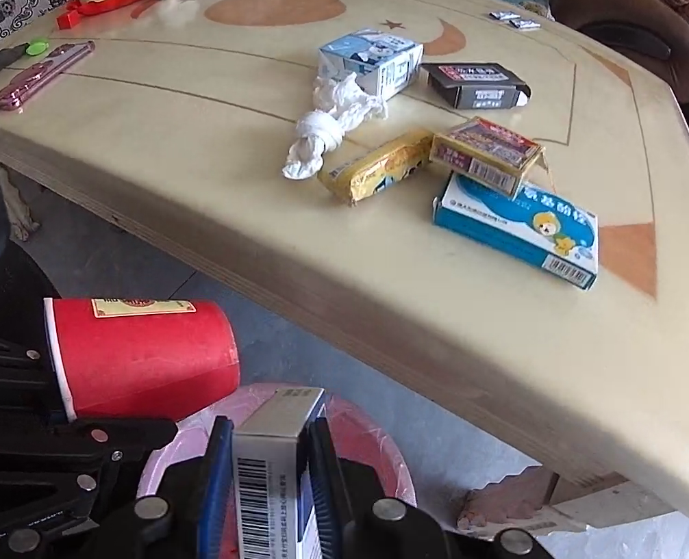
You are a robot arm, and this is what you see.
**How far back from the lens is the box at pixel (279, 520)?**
About 0.104m.

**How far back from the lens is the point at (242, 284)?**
About 0.294m.

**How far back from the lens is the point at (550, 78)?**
About 0.451m.

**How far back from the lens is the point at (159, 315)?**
About 0.179m.

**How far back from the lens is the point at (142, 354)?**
About 0.163m.

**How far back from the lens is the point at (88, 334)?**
About 0.152m.

